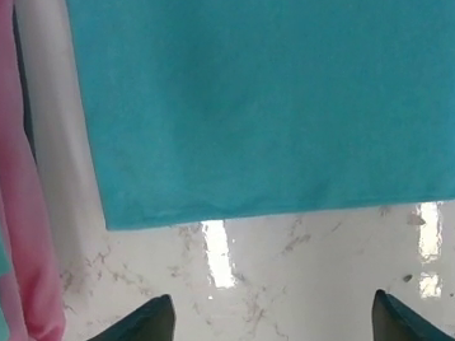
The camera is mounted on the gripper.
I want to know the distance between the gripper fingertips and the turquoise cloth near (263, 74).
roughly 0.117 metres

